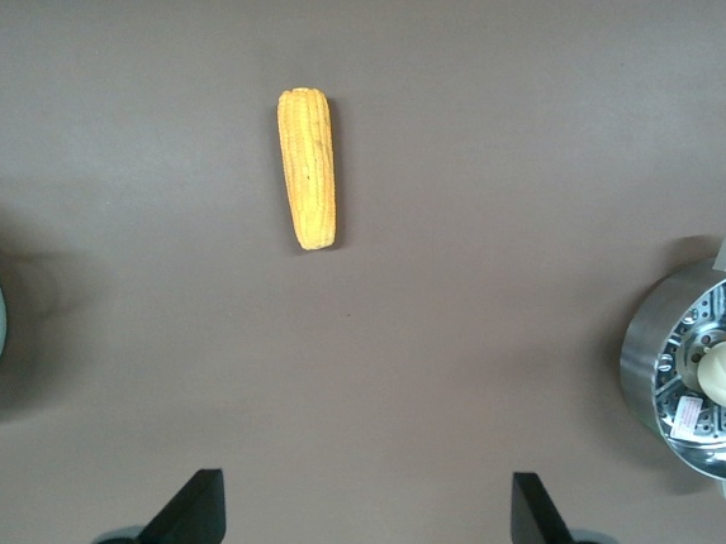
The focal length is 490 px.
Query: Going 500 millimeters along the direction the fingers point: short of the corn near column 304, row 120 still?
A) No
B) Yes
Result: A) No
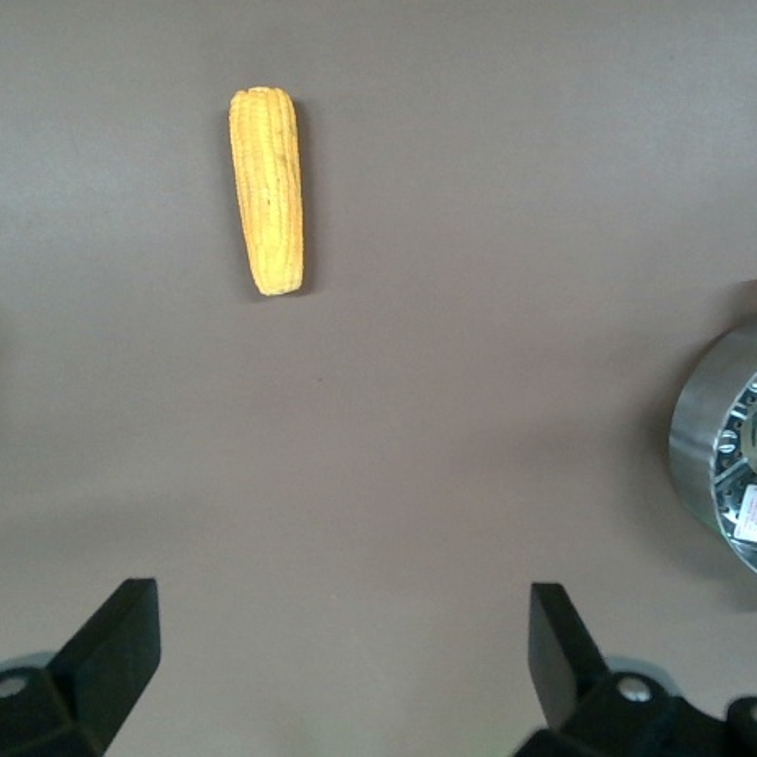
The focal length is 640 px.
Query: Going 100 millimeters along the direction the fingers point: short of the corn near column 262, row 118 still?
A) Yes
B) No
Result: A) Yes
